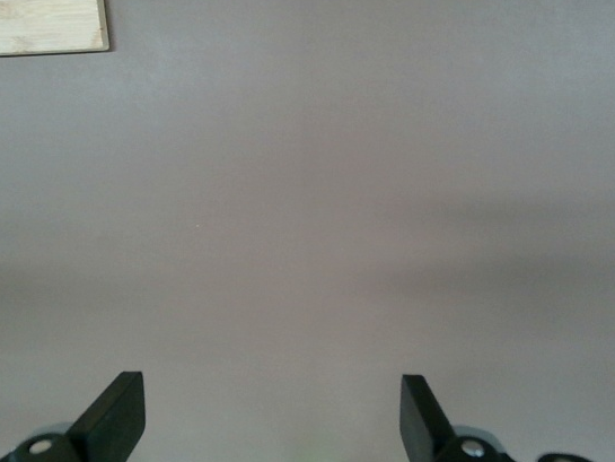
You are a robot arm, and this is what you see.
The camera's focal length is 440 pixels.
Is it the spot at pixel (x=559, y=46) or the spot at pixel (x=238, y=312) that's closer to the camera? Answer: Pretty sure it's the spot at pixel (x=559, y=46).
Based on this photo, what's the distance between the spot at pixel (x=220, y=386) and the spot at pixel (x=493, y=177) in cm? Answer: Approximately 47.2 cm.
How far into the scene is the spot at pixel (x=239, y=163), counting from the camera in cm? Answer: Estimated at 54.8 cm.
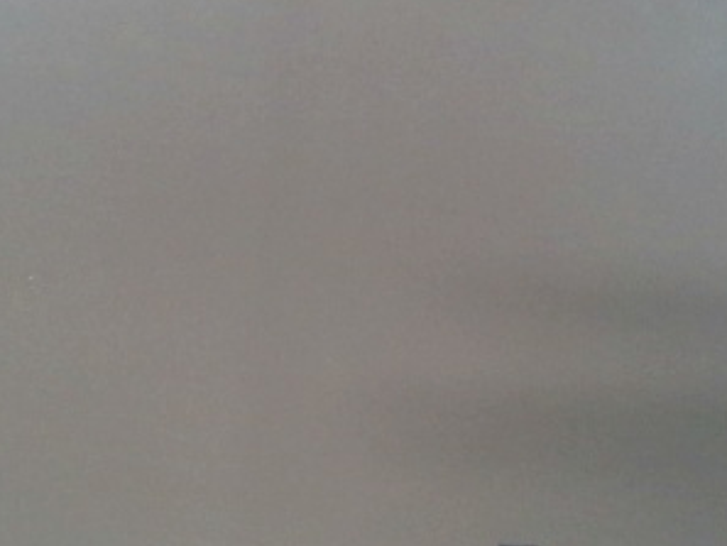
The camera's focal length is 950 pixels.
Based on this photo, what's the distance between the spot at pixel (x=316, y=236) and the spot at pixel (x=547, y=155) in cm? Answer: Approximately 14.5 cm.
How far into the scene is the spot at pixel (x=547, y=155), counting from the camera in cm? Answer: Estimated at 56.9 cm.
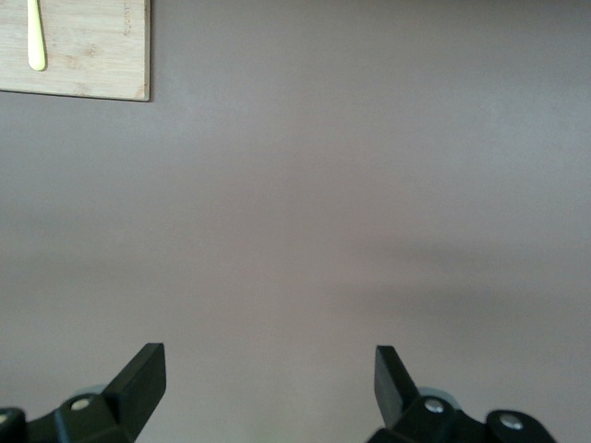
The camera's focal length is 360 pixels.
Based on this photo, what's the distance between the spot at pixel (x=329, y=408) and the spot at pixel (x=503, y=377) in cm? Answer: Approximately 30.6 cm.
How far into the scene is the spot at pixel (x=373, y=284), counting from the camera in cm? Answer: Estimated at 58.9 cm.
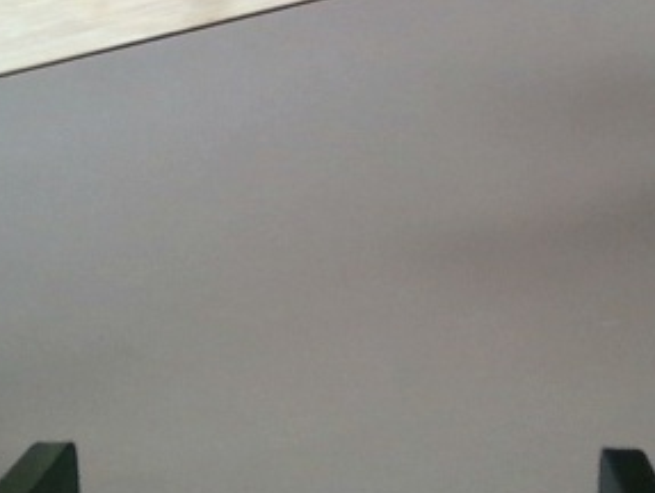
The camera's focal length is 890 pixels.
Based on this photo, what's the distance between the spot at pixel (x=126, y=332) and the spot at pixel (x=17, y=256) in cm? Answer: Approximately 8.1 cm.
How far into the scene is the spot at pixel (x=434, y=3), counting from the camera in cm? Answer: Estimated at 47.2 cm.
